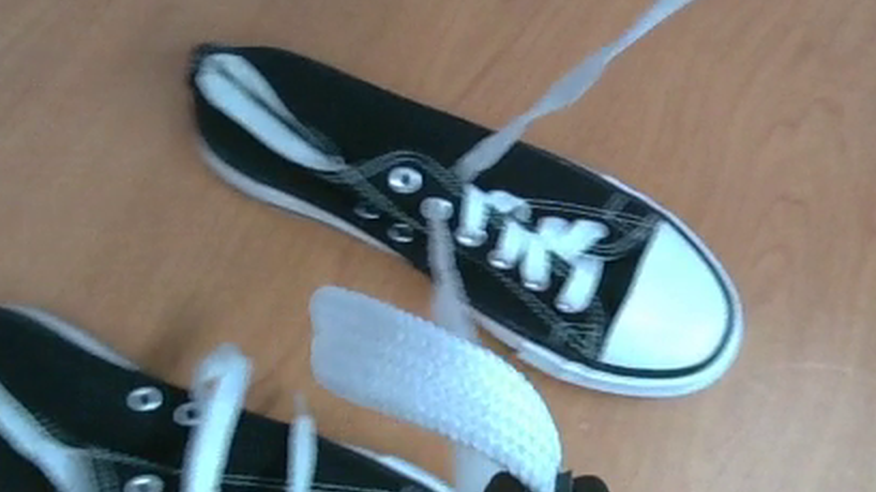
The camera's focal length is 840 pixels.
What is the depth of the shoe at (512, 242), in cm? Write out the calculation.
Physical span: about 24.6 cm
Opposite edges: (191, 82), (735, 354)
Span in the image = sqrt((735 - 191)^2 + (354 - 82)^2) = 608 px
Distance = focal length * physical span / span in the image = 840 * 24.6 / 608 = 34.0 cm
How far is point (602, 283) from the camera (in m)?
0.345
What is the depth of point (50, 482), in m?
0.290
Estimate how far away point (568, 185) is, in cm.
36.7
